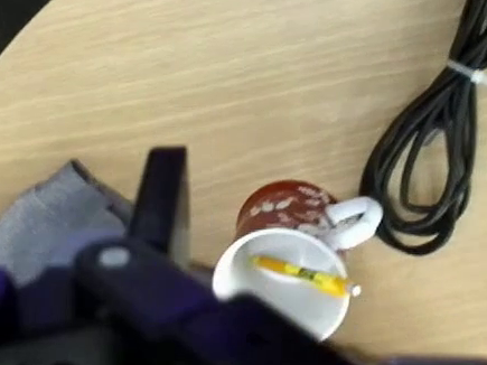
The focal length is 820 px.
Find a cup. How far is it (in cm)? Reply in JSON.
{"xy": [298, 226], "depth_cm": 56.4}
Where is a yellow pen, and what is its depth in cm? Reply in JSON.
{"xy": [333, 286], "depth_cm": 56.2}
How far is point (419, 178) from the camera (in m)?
0.629
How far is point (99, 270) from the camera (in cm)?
11.2
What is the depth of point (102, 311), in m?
0.108
